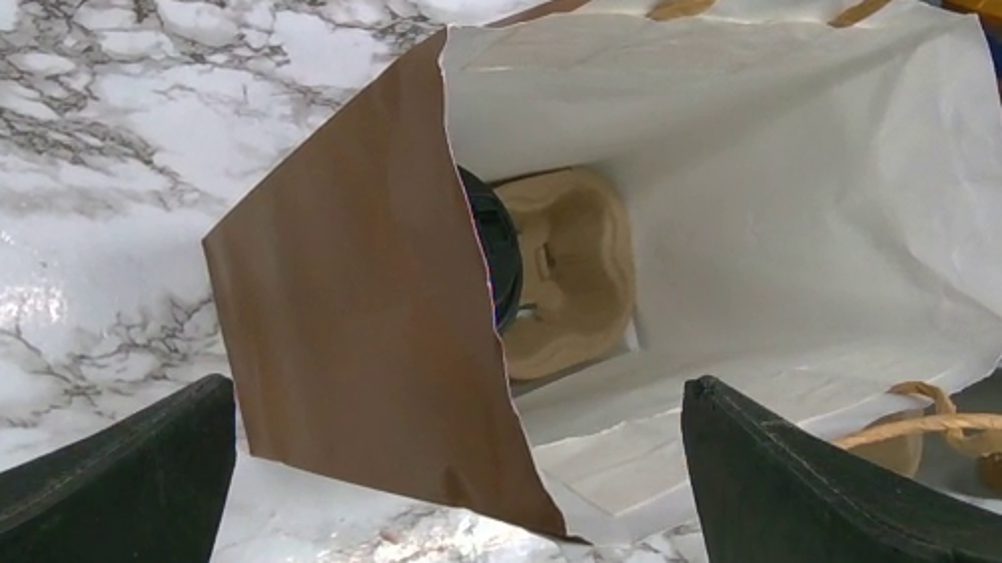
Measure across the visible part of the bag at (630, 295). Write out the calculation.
Actual size ≈ 13.0 cm
Edge pixels: (559, 0), (685, 522)
Apparent size = √((685 - 559)² + (522 - 0)²) = 537 px
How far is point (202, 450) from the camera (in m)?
0.13
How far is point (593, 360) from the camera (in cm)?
43.3
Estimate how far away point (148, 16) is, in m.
0.39
